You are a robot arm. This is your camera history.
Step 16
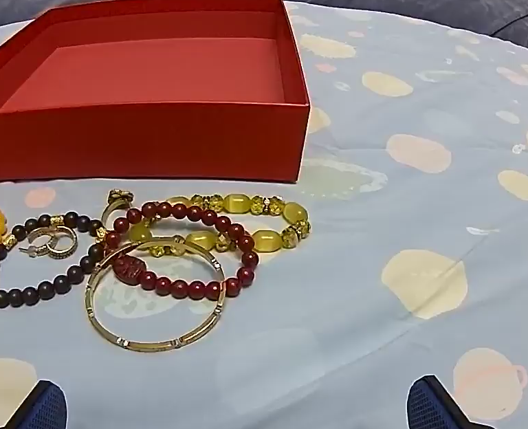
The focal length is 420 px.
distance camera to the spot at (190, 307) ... 7 inches.
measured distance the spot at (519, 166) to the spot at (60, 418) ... 13 inches.
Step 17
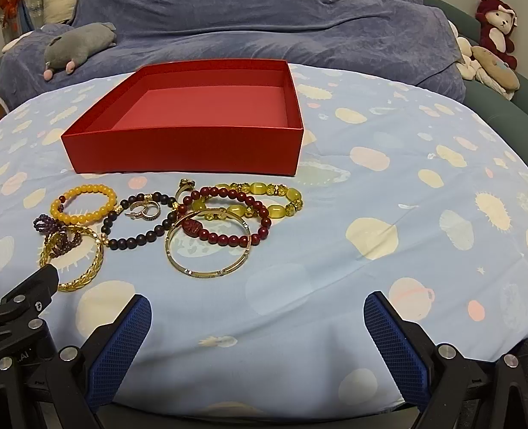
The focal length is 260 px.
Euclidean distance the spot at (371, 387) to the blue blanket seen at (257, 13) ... 57 inches.
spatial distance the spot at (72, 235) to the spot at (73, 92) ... 20 inches.
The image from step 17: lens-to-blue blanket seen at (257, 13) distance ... 41 inches.
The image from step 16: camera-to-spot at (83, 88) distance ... 13 inches.
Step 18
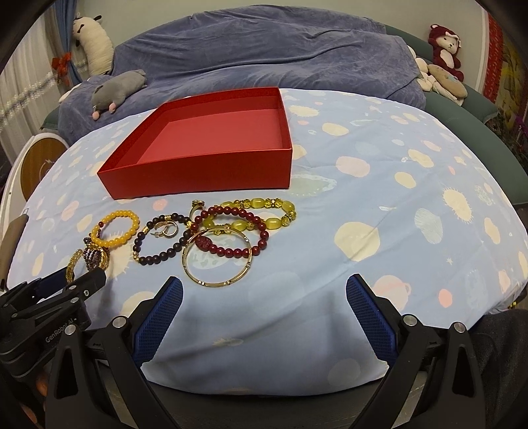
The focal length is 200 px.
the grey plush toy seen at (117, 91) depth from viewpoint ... 29 inches.
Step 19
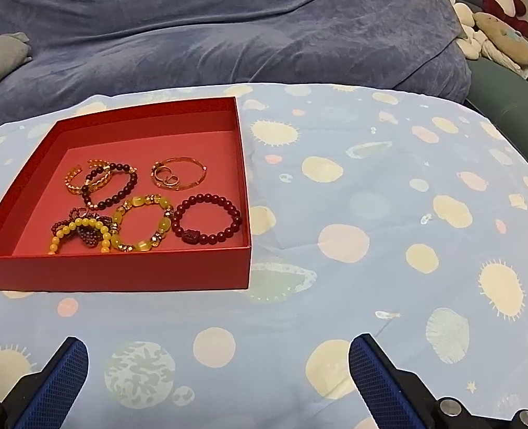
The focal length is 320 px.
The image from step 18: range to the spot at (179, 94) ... 31 inches.
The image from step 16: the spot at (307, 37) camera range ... 17 inches.
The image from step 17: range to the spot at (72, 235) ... 7 inches.
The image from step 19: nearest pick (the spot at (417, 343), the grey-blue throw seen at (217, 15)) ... The spot at (417, 343).
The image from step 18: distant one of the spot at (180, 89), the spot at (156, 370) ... The spot at (180, 89).
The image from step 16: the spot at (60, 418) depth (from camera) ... 4 inches.
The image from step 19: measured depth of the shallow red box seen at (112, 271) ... 9 inches.
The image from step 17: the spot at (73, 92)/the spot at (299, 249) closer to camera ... The spot at (299, 249).
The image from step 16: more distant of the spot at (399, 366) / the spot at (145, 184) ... The spot at (145, 184).
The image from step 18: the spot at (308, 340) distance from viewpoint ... 5 inches.
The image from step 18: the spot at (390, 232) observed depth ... 7 inches.
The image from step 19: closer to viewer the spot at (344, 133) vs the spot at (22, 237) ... The spot at (22, 237).
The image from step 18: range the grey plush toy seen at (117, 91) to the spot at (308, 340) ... 53 inches.
